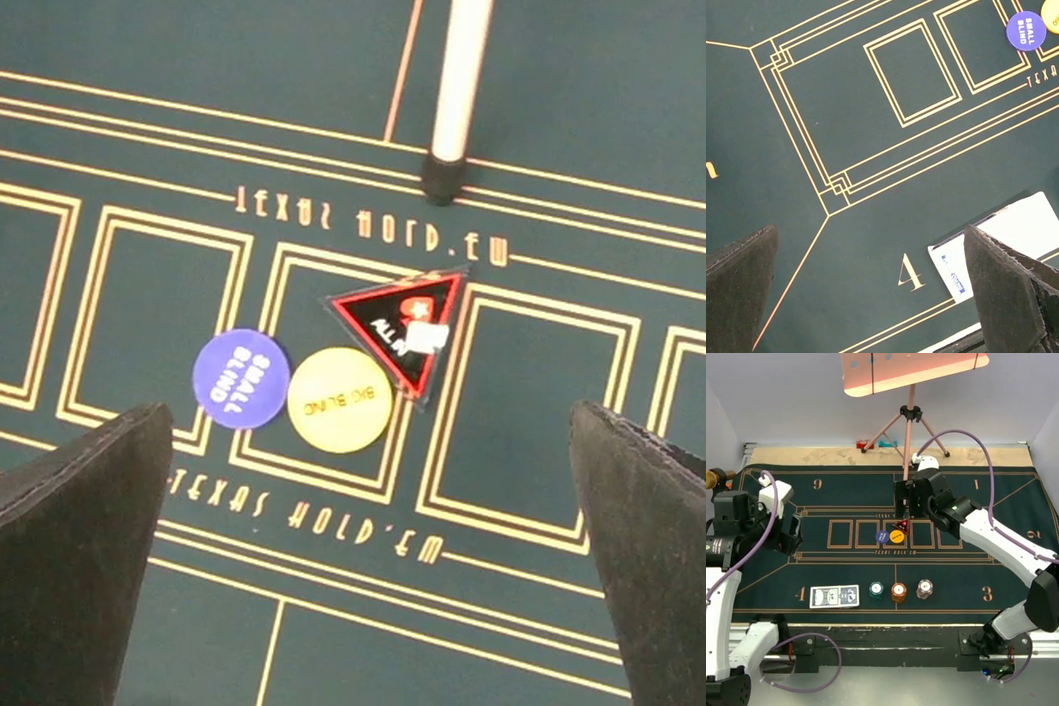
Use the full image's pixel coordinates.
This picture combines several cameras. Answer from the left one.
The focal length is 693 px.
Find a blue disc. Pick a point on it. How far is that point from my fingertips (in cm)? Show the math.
Where the fingertips would meet: pixel (364, 456), depth ≈ 14.8 cm
Blue disc: pixel (241, 378), depth ≈ 32.7 cm
Ahead = object depth − fingertip depth = 32.7 − 14.8 = 17.9 cm
Right of the fingertips ≈ -6.1 cm
Down from the fingertips ≈ -0.5 cm
Distance = √(ahead² + right² + down²) = √(17.9² + (-6.1)² + (-0.5)²) = 18.9 cm
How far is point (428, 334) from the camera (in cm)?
31.4
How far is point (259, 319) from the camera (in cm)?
33.0
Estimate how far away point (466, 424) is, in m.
0.32
